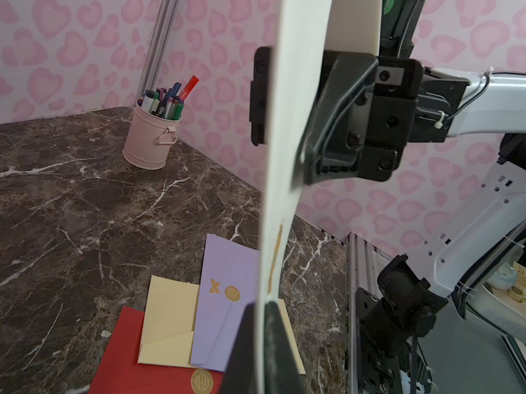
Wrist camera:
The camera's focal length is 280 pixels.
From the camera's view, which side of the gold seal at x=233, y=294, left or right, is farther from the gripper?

left

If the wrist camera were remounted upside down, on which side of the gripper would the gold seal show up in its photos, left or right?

right

